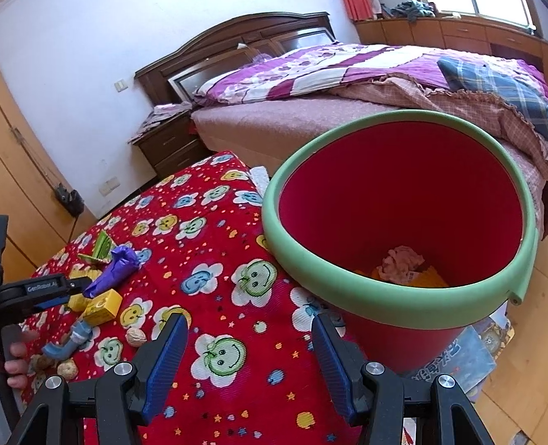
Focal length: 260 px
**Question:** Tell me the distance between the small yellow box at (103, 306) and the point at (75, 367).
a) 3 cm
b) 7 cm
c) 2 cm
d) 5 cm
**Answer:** b) 7 cm

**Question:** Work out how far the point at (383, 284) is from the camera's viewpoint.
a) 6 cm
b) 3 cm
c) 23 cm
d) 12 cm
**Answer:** d) 12 cm

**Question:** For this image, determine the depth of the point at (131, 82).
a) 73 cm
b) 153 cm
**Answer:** b) 153 cm

